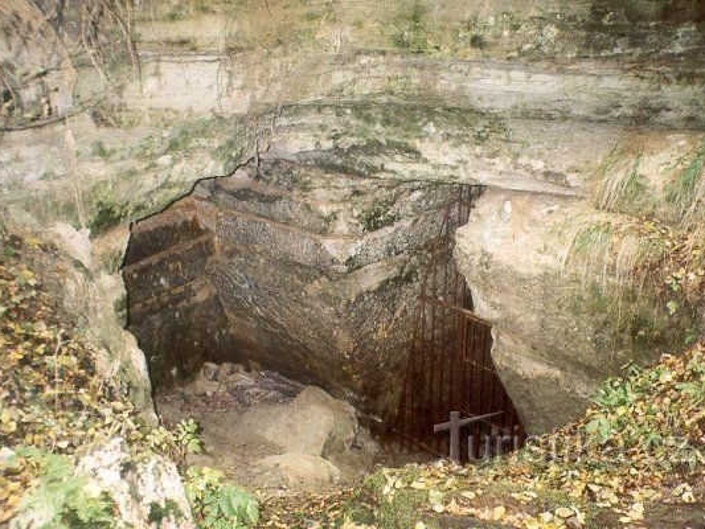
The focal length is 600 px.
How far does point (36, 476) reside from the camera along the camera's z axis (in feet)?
9.00

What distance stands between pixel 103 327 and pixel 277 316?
8.10 feet

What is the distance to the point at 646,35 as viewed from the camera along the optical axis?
3.82 metres

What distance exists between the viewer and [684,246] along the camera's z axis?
13.4ft

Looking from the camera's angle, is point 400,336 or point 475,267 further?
point 400,336

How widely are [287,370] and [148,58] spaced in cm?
416

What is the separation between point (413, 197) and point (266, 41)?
207 cm

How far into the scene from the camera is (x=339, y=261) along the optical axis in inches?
216

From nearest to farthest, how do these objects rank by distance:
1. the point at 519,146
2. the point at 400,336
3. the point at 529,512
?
the point at 529,512
the point at 519,146
the point at 400,336

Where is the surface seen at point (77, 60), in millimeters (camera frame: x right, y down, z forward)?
(-1650, -1226, 3614)

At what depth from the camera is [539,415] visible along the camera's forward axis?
18.3 feet

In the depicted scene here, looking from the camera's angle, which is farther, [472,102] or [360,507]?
[472,102]

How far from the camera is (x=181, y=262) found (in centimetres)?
632

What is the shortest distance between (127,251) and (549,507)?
4.36 m

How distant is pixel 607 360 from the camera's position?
4777 mm

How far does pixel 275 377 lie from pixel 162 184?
3.40 m

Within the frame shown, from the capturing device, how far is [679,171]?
162 inches

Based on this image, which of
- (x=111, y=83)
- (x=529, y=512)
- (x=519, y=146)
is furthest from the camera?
(x=519, y=146)

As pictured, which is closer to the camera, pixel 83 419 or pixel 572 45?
pixel 83 419

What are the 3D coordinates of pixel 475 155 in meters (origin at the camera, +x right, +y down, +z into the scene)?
(0.97, -0.86, 4.73)

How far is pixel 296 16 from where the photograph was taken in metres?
4.25

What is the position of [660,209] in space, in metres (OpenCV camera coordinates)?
(2.20, -0.39, 4.26)

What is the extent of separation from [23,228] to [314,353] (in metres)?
3.38
